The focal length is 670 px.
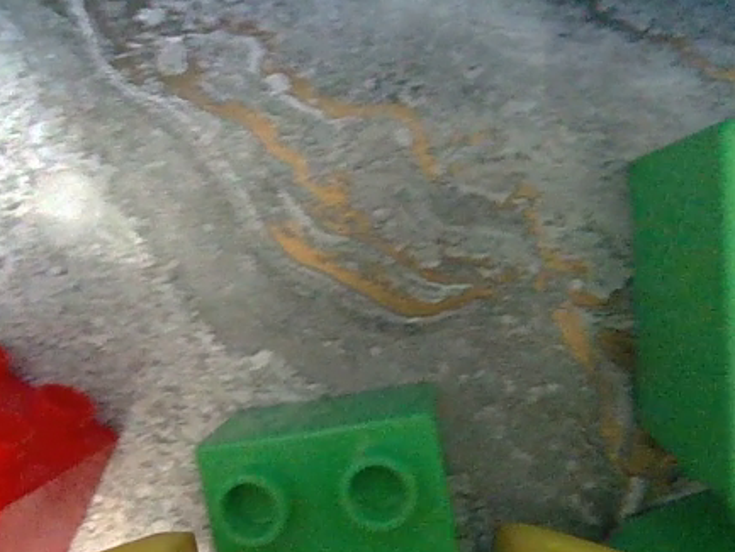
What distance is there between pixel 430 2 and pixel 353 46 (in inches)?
0.49

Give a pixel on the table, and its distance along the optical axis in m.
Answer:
[355,157], 0.099 m

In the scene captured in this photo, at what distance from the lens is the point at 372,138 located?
99mm

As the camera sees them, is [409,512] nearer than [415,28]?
Yes

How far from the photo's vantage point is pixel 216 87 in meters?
0.101

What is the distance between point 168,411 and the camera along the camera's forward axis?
10.4 centimetres

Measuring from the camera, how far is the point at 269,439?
78 millimetres

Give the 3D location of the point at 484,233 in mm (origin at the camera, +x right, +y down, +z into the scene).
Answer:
(17, -6, 98)

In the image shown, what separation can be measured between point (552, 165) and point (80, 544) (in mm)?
97

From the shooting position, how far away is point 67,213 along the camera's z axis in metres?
0.104

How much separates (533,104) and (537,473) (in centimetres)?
5.4

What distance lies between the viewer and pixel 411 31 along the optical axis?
0.098 meters

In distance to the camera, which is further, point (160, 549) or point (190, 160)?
point (190, 160)

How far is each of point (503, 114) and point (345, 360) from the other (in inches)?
1.68

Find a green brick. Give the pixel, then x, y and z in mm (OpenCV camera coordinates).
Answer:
(330,515), at (-4, 28, 77)

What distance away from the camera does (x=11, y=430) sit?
83mm

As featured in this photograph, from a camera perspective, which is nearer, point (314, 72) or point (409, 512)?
point (409, 512)

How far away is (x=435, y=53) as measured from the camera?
0.320 ft

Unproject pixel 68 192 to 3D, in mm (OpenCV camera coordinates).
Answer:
(-48, -13, 104)
